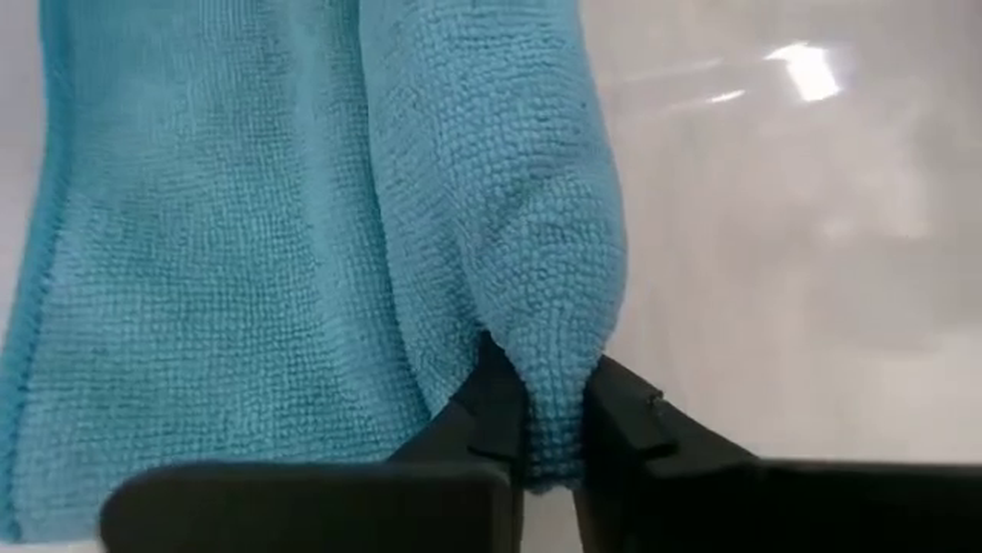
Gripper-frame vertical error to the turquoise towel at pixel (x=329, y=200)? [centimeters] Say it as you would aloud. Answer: Up three centimetres
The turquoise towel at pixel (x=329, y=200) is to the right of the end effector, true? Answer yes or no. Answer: No
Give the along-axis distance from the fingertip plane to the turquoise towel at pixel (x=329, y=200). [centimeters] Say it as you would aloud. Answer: Three centimetres
